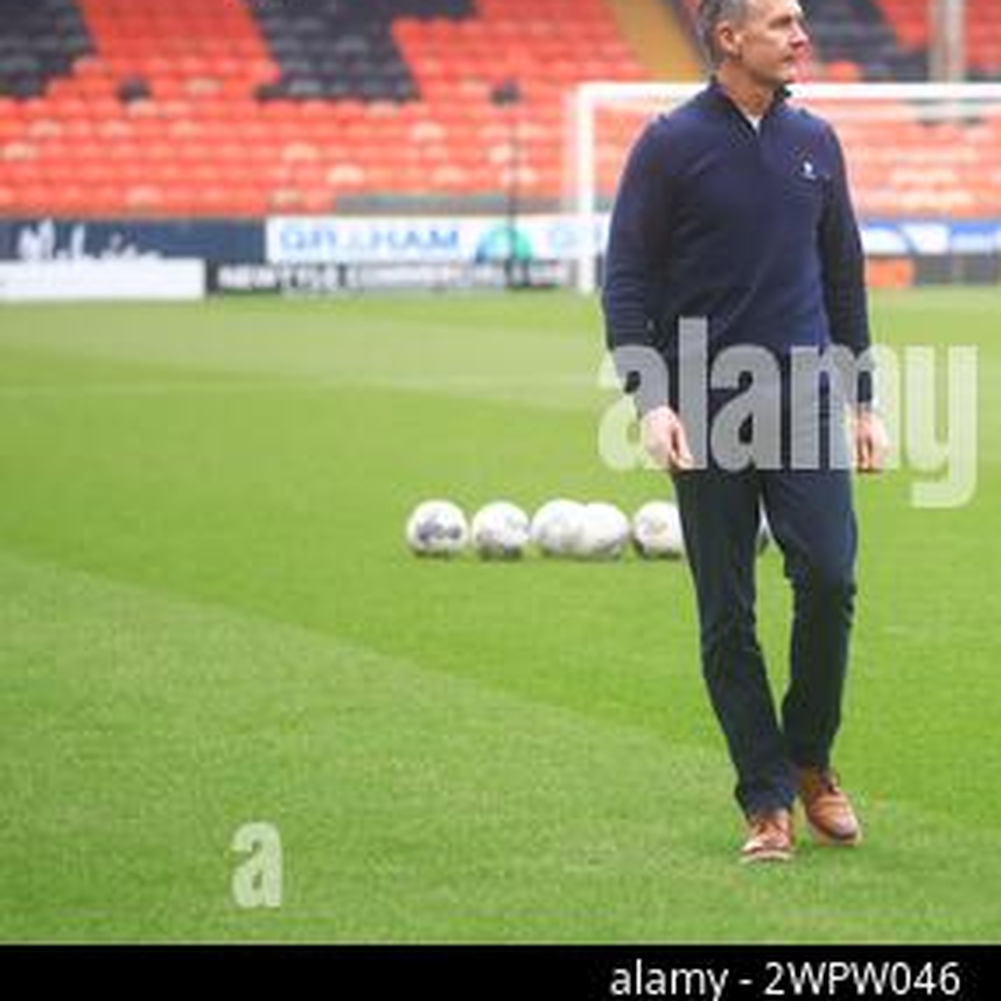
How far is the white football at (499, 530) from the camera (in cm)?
1540.6
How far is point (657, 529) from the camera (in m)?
15.406
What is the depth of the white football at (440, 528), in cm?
1546.1
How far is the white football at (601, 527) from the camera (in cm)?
1528.9
